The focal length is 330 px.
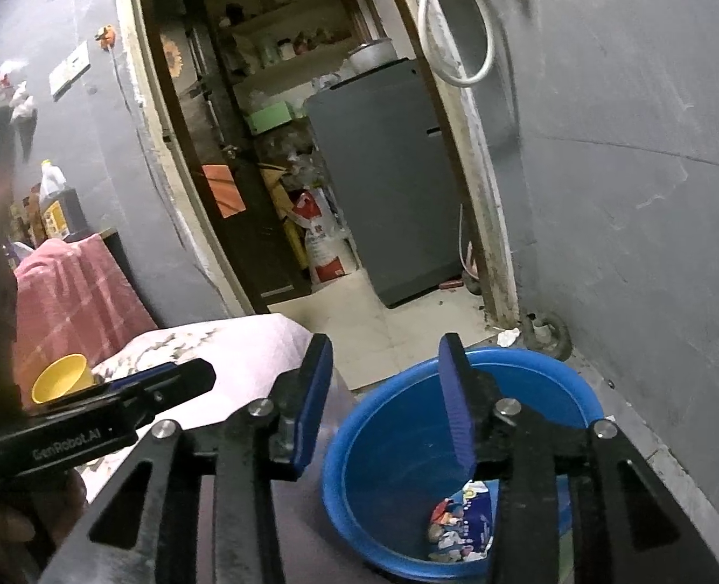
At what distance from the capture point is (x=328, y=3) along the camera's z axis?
1.42 m

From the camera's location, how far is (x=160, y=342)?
0.45 m

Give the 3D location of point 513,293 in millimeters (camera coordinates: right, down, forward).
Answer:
(442, 9, 885)

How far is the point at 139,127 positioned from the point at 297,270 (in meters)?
1.15

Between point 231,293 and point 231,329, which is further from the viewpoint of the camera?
point 231,293

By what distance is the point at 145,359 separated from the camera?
1.335 ft

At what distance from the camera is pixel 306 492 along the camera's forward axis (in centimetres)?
26.2

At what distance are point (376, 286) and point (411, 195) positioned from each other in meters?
0.37

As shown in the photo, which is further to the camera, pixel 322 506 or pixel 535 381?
pixel 535 381

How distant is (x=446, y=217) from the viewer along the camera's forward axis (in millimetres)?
1162

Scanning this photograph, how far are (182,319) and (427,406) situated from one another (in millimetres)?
729

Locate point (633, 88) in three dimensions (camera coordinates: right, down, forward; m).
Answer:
(0.389, -0.282, 0.280)

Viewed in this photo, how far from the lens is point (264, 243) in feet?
5.24

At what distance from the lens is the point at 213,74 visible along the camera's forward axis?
123.2 centimetres

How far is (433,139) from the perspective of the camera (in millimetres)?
1043

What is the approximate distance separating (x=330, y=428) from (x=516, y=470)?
33.5 cm

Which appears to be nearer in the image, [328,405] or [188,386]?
[188,386]

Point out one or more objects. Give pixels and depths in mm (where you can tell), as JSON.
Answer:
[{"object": "yellow cup", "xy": [62, 378]}, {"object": "blue bin", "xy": [388, 437], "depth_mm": 378}, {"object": "pink flowered cover", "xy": [248, 345], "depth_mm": 380}, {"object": "grey appliance", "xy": [388, 173], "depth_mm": 1074}]
